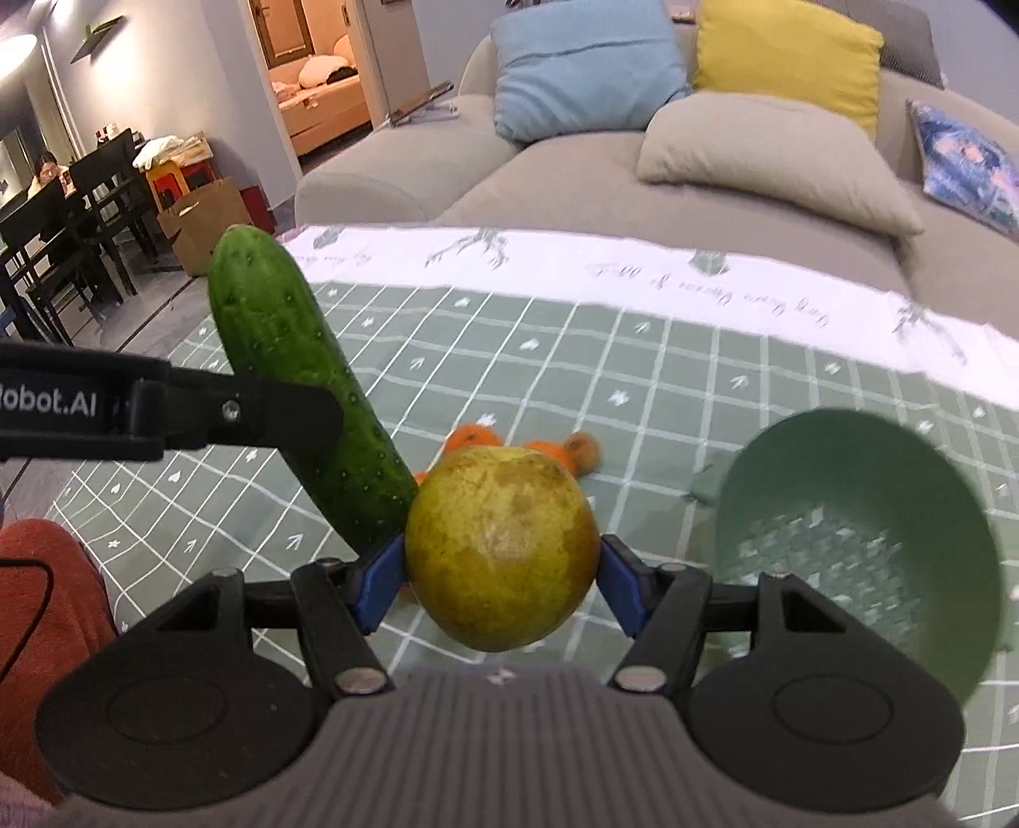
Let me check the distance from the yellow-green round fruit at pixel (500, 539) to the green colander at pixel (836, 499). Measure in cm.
About 27.5 centimetres
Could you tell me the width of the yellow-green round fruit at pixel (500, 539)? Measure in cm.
About 5.2 centimetres
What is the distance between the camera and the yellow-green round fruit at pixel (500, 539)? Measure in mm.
About 113 millimetres
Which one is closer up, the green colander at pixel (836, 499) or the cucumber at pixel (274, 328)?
The cucumber
